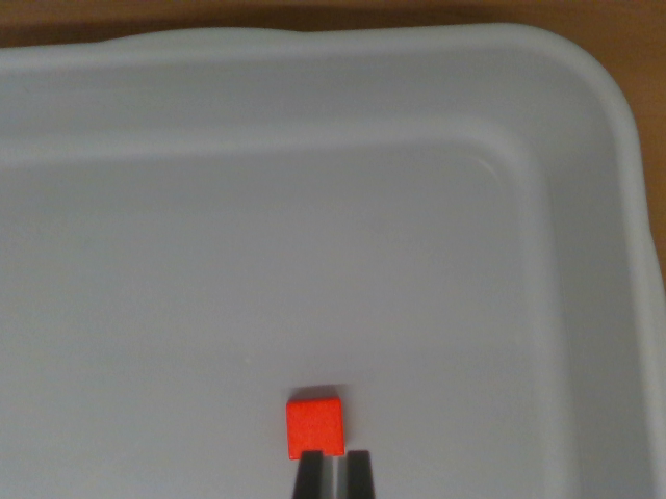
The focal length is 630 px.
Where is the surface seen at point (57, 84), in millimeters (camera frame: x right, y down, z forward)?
(-199, -122, 456)

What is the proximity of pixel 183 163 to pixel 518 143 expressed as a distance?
0.286 metres

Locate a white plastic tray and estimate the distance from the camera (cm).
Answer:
(583, 125), 46.8 cm

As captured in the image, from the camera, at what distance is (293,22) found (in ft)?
1.821

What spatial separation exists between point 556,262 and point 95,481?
1.368 ft

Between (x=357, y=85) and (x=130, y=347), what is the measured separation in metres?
0.281

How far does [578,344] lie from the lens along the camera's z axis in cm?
51.1

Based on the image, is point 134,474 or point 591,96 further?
point 134,474

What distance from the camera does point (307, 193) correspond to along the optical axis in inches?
21.43

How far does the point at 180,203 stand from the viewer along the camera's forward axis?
1.768 feet

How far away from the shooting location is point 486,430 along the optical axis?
0.533 metres

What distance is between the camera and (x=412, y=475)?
52.8cm

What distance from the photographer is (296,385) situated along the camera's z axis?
1.739 ft

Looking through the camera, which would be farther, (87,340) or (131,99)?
(87,340)

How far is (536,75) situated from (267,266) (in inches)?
10.15

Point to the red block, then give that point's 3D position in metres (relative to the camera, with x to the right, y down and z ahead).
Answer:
(314, 428), at (-0.018, 0.137, 0.505)

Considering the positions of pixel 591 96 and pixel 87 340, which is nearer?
pixel 591 96

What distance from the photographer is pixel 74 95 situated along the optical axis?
473 mm

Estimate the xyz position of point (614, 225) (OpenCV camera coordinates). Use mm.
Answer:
(195, -22, 450)
